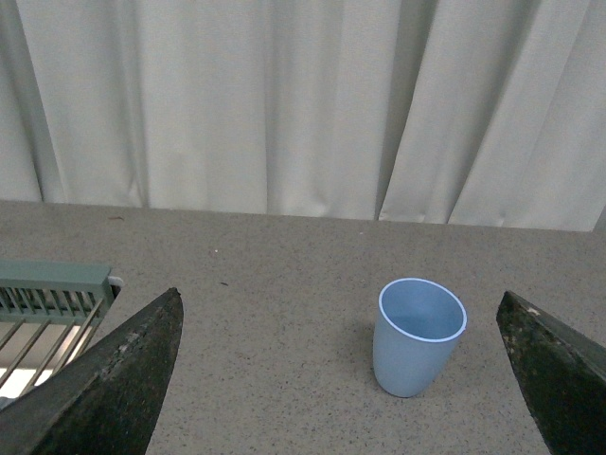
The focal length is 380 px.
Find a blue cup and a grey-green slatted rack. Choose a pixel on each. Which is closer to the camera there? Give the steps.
Blue cup: pixel (417, 347), depth ≈ 31.9 cm
Grey-green slatted rack: pixel (53, 284), depth ≈ 48.7 cm
Compare the depths: 31.9 < 48.7
Closer to the camera: blue cup
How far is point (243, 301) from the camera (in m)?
0.484
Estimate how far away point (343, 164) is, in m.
0.607
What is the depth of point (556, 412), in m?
0.080
